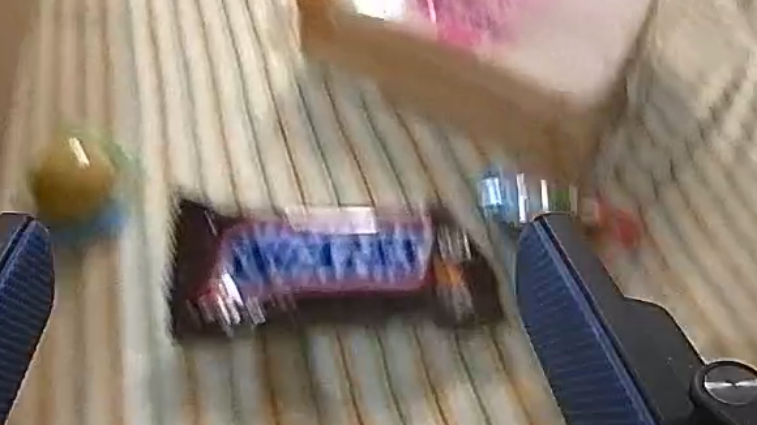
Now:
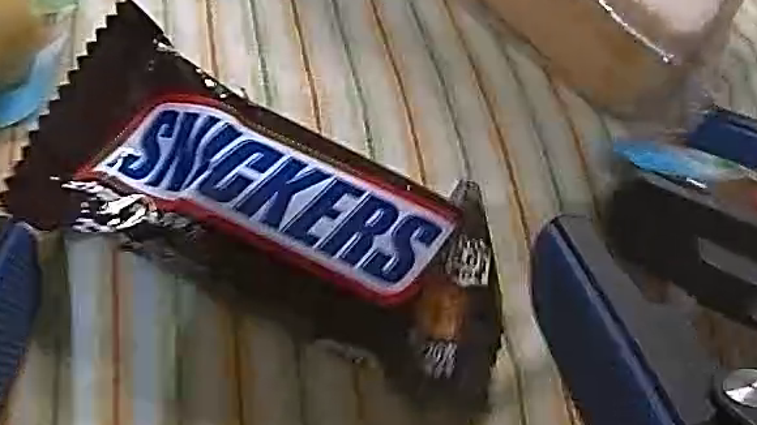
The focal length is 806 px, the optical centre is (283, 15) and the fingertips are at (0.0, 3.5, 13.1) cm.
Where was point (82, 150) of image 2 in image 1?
[195, 279]
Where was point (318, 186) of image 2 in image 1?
[347, 242]
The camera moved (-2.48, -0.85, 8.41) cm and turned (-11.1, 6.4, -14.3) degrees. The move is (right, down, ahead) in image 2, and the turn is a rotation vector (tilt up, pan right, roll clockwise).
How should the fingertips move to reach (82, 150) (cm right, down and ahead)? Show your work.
Match in image 1: (195, 279)
Lens distortion: too large to triangulate
Depth by eye: about 12.4 cm
Right of the camera = (x - centre x) * depth / focal length = (82 - 283) * 12.4 / 806 = -3.1 cm
Down from the camera = (y - centre y) * depth / focal length = (150 - 15) * 12.4 / 806 = 2.1 cm
From the fingertips = (right, down, depth) - fingertips = (-3.1, 2.1, 12.4) - (0.0, 3.5, 13.1) = (-3.1, -1.4, -0.7) cm
Is that point where the fingertips would close? maybe
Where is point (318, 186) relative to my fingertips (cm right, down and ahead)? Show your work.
Match in image 1: (347, 242)
Lens distortion: small
With the camera's turn undone = (347, 242) rotated by (11.1, -6.4, 14.3) degrees = (220, 79)
Parallax in y = 79 - 186 = -107 px
Pixels from centre = 79 - 15 = 64 px
Depth = (focal length * move down - pixels from centre * move ahead) / parallax = (806 * (-0.85) - 64 * 8.41) / (-107) = (-685.1 - 538.24) / (-107) = -1223.34 / (-107) = 11.4 cm
Right of the camera = (x - centre x) * depth / focal length = (318 - 283) * 11.4 / 806 = 0.5 cm
Down from the camera = (y - centre y) * depth / focal length = (186 - 15) * 11.4 / 806 = 2.4 cm
From the fingertips = (right, down, depth) - fingertips = (0.5, 2.4, 11.4) - (0.0, 3.5, 13.1) = (0.5, -1.1, -1.7) cm
Is that point where the fingertips would close? maybe
